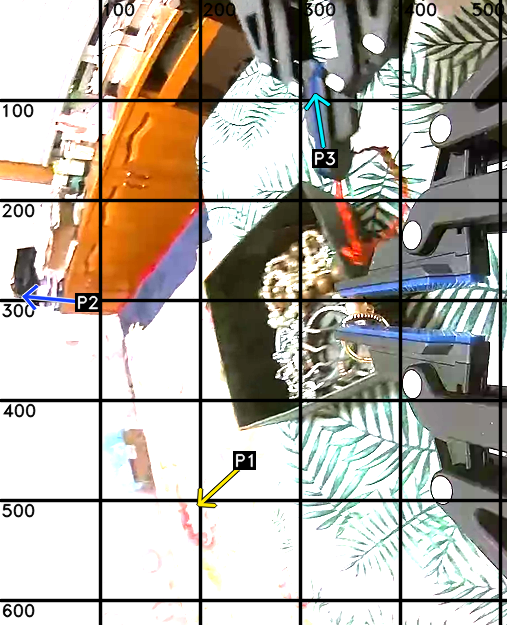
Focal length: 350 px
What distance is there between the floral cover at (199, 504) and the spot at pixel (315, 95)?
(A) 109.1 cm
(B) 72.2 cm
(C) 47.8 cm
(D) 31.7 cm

(A)

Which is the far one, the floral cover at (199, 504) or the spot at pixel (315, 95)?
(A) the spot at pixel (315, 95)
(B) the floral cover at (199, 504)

(B)

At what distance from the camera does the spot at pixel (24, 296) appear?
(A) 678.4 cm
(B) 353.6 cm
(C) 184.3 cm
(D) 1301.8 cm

(C)

